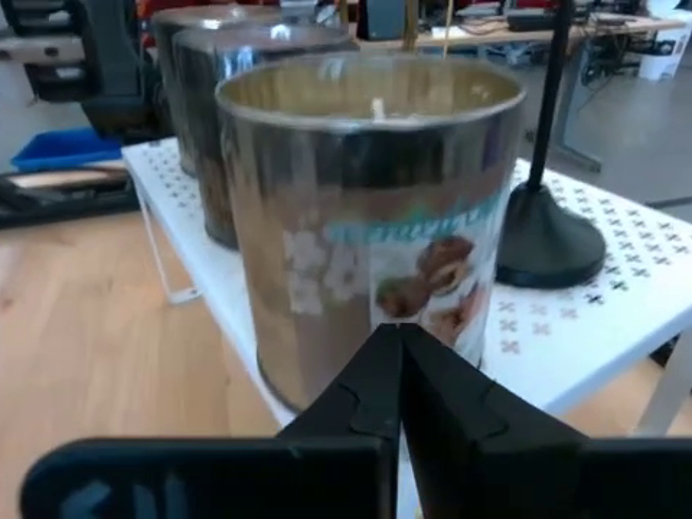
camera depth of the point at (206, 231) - 0.233 m
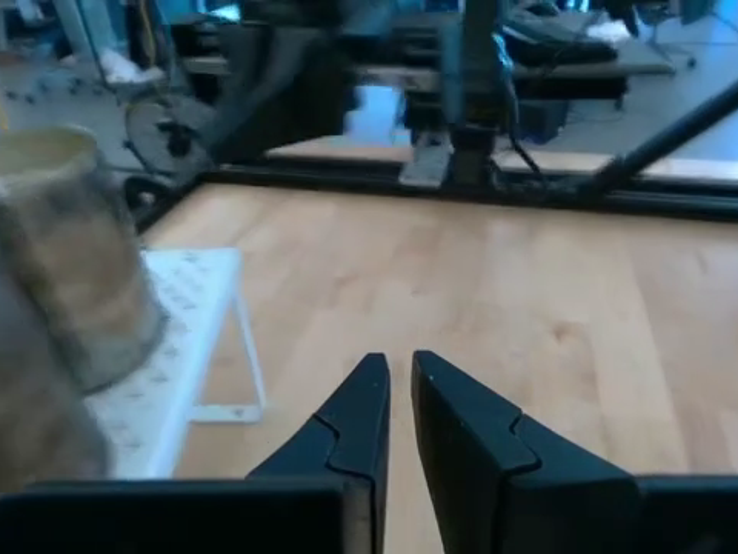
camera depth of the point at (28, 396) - 0.128 m
